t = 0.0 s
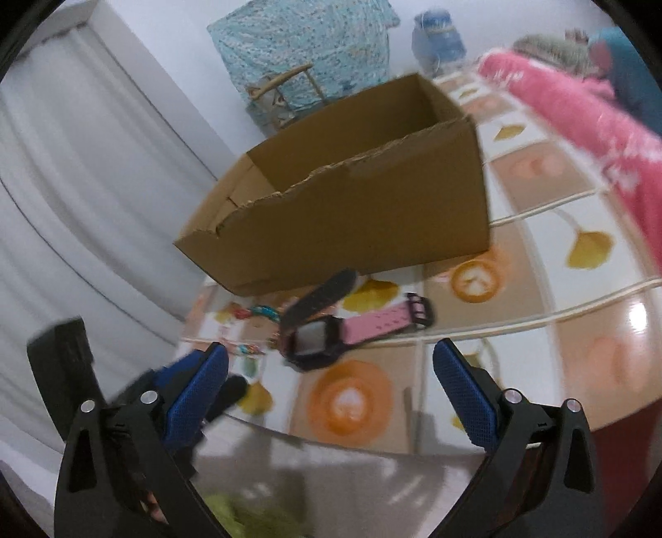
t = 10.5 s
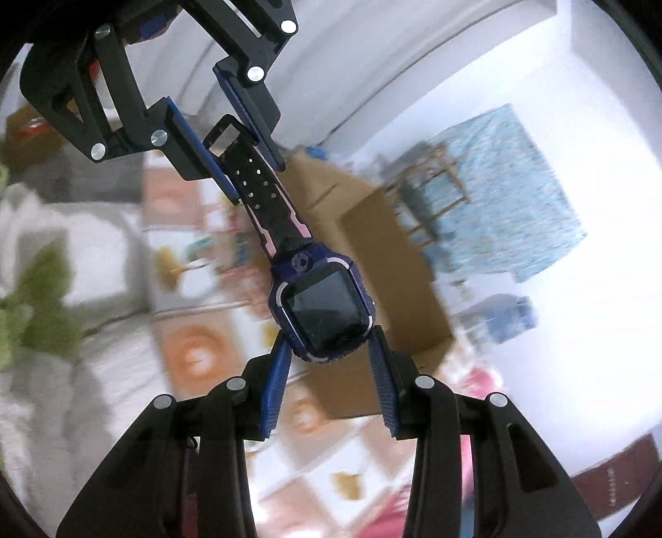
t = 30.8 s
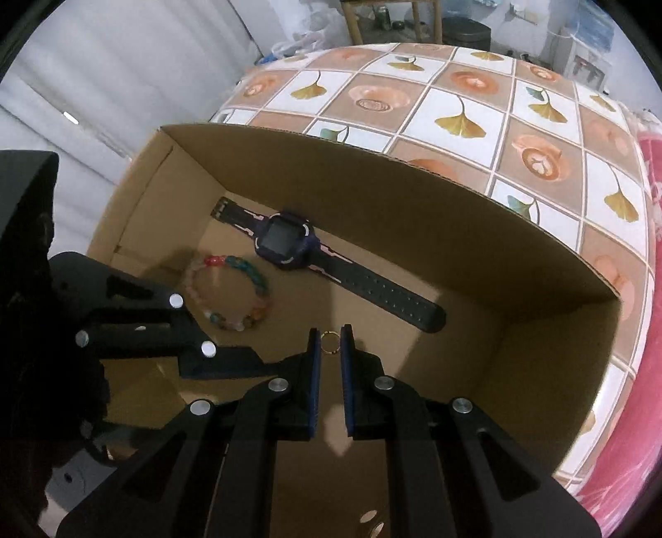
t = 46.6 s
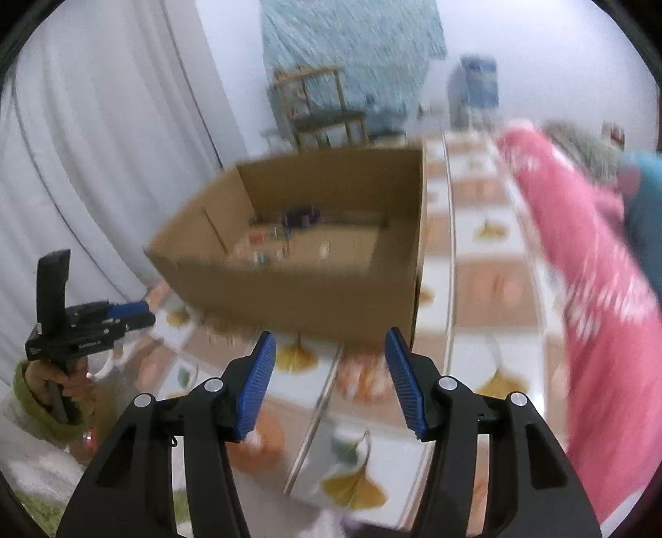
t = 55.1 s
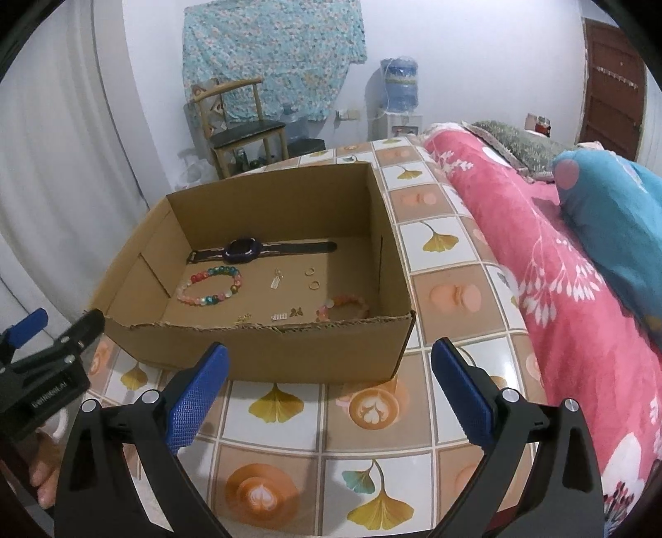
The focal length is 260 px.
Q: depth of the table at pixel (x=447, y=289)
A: 26.8 cm
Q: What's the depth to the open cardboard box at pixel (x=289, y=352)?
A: 16.9 cm
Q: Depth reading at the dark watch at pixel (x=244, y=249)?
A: 34.4 cm
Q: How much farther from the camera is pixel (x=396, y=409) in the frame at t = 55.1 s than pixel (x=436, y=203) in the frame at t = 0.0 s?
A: 4.1 cm
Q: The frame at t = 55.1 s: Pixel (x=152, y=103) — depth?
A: 102.2 cm
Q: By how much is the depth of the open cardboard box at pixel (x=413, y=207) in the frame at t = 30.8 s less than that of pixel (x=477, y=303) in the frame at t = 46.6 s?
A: 12.3 cm
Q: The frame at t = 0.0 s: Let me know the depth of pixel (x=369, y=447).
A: 14.7 cm
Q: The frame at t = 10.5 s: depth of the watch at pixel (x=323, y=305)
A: 11.2 cm
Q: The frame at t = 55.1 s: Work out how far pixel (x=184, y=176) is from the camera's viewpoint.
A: 145.8 cm
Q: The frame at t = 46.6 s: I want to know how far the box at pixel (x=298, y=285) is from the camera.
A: 17.1 cm
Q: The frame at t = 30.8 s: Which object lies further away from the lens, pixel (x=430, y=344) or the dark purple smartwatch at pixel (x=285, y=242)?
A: the dark purple smartwatch at pixel (x=285, y=242)
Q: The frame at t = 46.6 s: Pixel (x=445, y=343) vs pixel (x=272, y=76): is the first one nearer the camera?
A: yes
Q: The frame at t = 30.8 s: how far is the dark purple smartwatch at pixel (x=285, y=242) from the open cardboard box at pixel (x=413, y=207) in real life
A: 11.8 cm
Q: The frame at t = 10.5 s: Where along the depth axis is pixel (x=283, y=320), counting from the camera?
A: 10.9 cm
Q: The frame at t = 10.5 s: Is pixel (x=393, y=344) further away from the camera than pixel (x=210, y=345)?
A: yes
